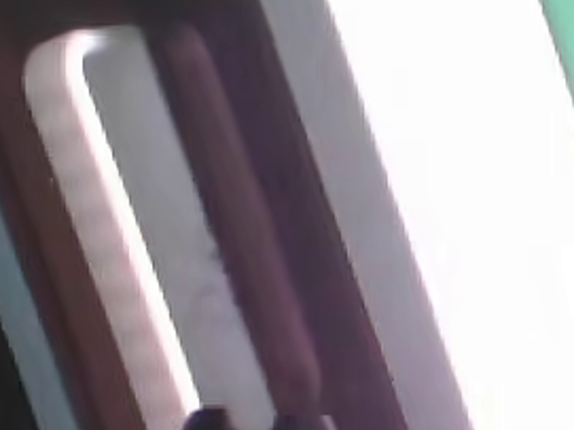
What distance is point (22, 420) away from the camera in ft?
0.869

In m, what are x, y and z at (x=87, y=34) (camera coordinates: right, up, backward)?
(-0.043, 0.039, -0.222)

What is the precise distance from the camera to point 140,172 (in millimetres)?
226

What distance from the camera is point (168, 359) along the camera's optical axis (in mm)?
222

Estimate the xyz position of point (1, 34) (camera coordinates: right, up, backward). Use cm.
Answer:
(-6.8, 4.3, -24.4)

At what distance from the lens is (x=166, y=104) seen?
23.3 cm

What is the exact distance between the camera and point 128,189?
8.75 inches

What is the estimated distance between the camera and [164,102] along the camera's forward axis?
23.3cm

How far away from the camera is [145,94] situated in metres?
0.230

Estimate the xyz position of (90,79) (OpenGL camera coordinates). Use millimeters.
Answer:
(-42, 29, -220)

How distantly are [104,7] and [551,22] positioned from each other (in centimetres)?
21.6

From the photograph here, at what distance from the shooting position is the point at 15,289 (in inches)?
10.08

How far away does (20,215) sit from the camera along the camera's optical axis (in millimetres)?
253
